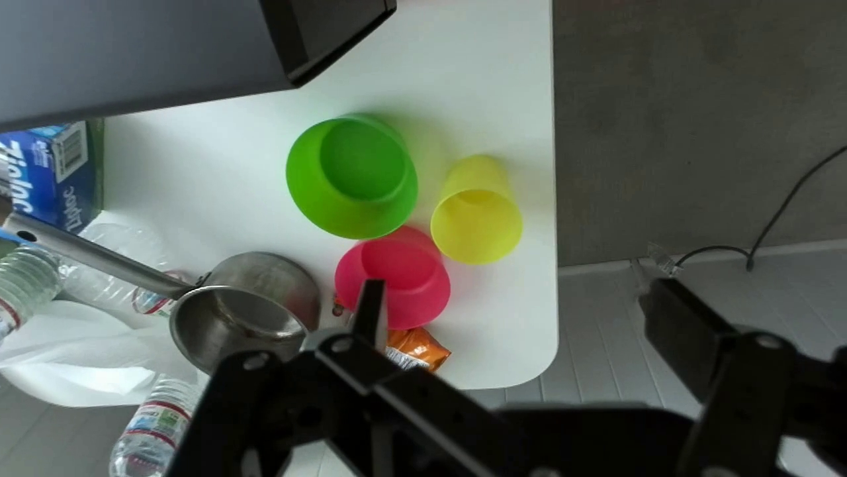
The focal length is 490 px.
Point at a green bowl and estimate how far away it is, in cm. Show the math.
Location: (353, 176)
Edge pixels: (336, 118), (366, 238)
Size in the image = sqrt((366 - 336)^2 + (238 - 118)^2) = 124 px
Physical size ≈ 11.5 cm
Distance = focal length * physical size / size in the image = 490 * 11.5 / 124 = 45.4 cm
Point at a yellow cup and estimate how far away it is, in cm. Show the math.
Location: (477, 218)
Edge pixels: (463, 262), (499, 164)
Size in the image = sqrt((499 - 463)^2 + (262 - 164)^2) = 104 px
Physical size ≈ 9.7 cm
Distance = focal length * physical size / size in the image = 490 * 9.7 / 104 = 45.7 cm
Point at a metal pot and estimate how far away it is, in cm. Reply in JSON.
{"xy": [284, 284], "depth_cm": 50.2}
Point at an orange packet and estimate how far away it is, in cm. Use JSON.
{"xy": [419, 347], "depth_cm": 53.9}
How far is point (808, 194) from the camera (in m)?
1.25
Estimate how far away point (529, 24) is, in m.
0.39
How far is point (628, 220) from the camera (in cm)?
133.4
